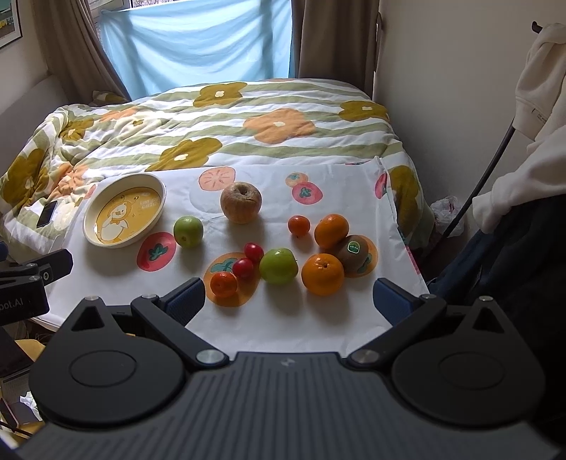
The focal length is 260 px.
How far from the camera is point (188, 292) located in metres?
0.11

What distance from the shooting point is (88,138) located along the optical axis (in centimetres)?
102.3

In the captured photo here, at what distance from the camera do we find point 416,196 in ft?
2.52

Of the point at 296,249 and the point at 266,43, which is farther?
the point at 266,43

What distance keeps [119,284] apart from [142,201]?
0.19 meters

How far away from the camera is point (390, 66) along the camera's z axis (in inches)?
46.66

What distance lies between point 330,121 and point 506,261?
3.037ft

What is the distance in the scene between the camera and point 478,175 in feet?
2.32

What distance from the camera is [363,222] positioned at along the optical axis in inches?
18.41

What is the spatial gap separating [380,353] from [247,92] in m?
1.37

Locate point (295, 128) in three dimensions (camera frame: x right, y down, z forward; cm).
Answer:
(3.8, -35.6, 101.7)

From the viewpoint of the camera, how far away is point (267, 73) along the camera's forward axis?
5.211 feet

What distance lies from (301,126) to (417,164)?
0.57 m

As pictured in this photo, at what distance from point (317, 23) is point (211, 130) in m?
0.92

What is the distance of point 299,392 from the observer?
0.149 ft

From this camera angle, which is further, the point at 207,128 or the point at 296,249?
the point at 207,128

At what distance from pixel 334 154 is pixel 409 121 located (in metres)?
0.55

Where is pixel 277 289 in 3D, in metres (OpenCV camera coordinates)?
(-0.013, 0.107, 0.383)

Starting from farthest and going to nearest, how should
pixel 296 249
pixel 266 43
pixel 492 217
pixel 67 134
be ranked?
pixel 266 43 > pixel 67 134 > pixel 296 249 > pixel 492 217

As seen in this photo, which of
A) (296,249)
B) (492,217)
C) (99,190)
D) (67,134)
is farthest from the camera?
(67,134)

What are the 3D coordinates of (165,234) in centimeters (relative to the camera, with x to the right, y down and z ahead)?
(-22.4, 3.0, 45.3)

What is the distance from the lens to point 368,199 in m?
0.51

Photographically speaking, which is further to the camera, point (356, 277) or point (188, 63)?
point (188, 63)
